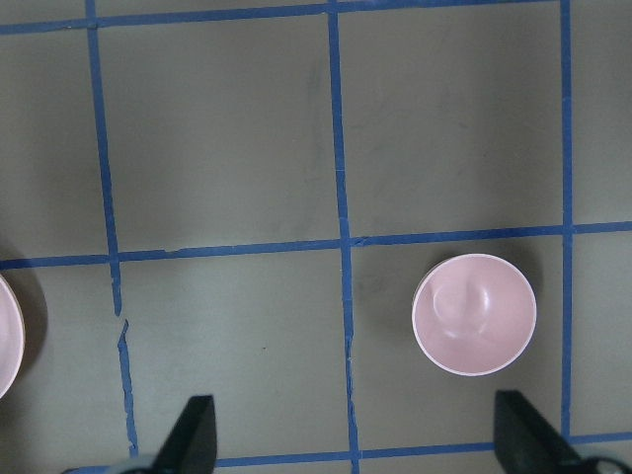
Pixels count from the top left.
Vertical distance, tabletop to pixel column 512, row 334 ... 0.035 metres
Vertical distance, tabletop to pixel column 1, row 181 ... 0.000 metres
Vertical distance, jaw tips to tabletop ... 0.323 metres
